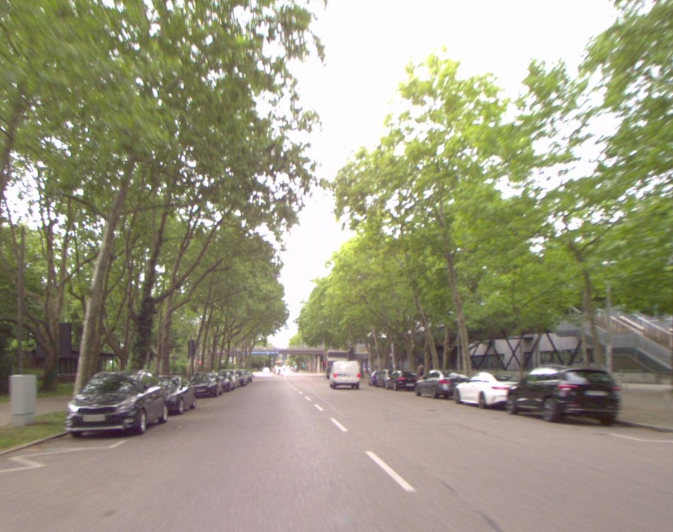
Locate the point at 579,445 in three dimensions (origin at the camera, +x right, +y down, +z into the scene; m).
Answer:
(4.66, 3.51, 10.88)

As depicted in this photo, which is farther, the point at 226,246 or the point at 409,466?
the point at 226,246

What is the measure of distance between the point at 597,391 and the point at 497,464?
7859 millimetres

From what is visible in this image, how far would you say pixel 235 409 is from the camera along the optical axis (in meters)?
20.5

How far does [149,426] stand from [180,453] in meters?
3.63

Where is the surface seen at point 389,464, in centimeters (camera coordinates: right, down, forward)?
(82, 311, 846)

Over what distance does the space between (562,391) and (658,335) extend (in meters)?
35.8

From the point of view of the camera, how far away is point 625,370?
41.4 metres

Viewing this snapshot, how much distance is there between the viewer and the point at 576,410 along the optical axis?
15.1 meters

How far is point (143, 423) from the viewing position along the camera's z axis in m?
12.7

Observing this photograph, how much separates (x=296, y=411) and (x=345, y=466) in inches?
371

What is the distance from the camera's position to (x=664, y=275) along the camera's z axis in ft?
103

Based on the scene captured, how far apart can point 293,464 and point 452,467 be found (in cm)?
245

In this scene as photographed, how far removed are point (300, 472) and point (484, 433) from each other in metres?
5.88

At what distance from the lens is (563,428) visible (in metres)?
14.0

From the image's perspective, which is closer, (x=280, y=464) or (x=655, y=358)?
(x=280, y=464)

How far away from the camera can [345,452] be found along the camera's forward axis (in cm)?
956

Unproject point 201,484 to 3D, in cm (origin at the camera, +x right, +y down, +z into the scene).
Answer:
(-197, 313, 743)

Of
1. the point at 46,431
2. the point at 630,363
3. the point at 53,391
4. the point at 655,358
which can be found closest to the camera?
the point at 46,431

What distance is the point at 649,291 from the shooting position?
93.4ft

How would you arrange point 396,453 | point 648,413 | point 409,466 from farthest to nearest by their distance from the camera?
1. point 648,413
2. point 396,453
3. point 409,466

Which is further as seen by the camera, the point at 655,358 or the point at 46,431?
the point at 655,358

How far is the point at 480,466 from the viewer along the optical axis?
27.8ft
